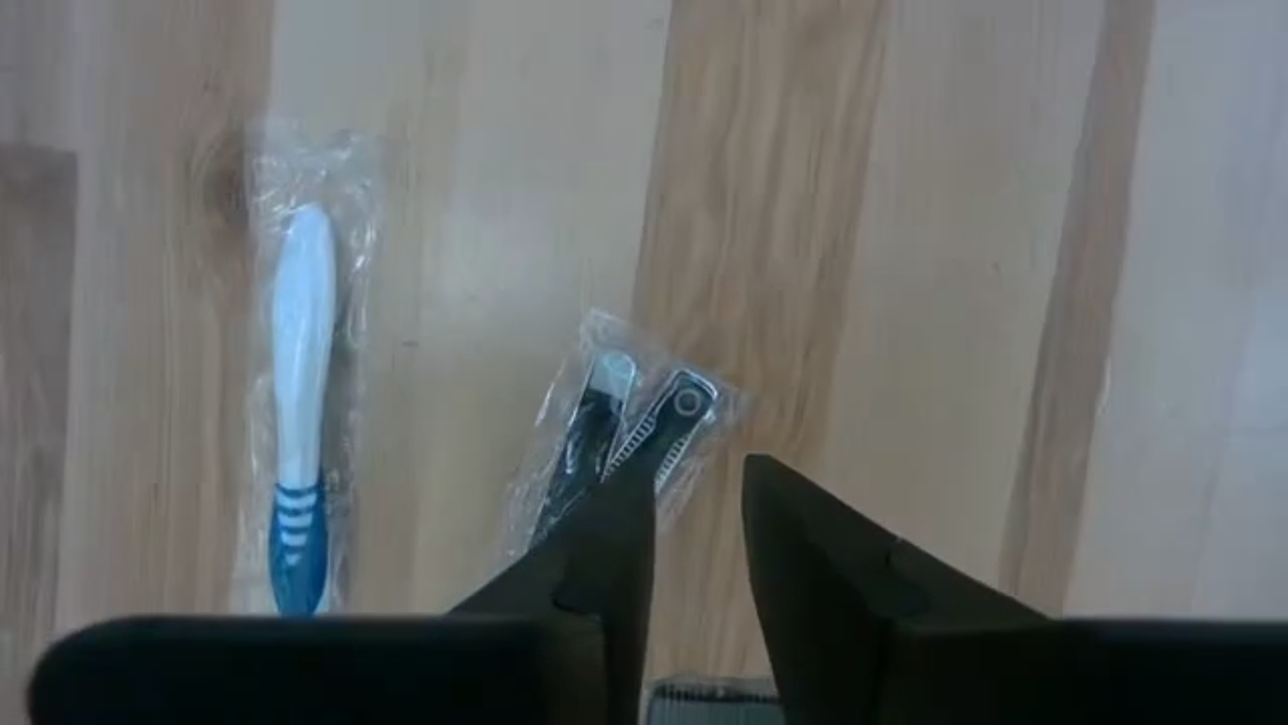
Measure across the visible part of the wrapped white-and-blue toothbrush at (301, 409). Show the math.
Real span: about 1.0 cm
Edges: (276, 409), (325, 410)
Apparent span = sqrt((325 - 276)^2 + (410 - 409)^2) = 49 px
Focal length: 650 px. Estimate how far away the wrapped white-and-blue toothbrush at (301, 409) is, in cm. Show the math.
Depth = focal length * real span / apparent span = 650 * 1.0 / 49 = 13.3 cm
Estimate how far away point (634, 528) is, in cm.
7.6
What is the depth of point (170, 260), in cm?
14.9
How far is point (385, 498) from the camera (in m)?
0.152
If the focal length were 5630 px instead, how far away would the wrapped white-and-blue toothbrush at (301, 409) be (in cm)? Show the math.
Depth = focal length * real span / apparent span = 5630 * 1.0 / 49 = 114.9 cm
